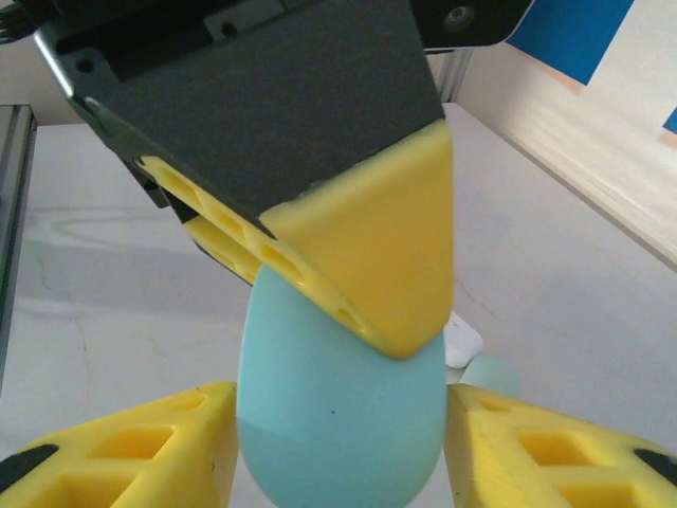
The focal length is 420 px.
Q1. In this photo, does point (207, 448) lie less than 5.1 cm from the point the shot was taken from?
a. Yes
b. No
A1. b. No

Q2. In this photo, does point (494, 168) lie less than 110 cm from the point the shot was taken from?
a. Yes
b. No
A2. a. Yes

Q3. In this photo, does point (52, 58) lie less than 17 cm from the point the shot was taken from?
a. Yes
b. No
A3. a. Yes

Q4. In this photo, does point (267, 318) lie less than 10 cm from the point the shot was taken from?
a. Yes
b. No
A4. a. Yes

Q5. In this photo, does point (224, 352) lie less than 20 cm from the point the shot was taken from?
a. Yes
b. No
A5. b. No

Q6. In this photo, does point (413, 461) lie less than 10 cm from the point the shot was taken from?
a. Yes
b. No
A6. a. Yes

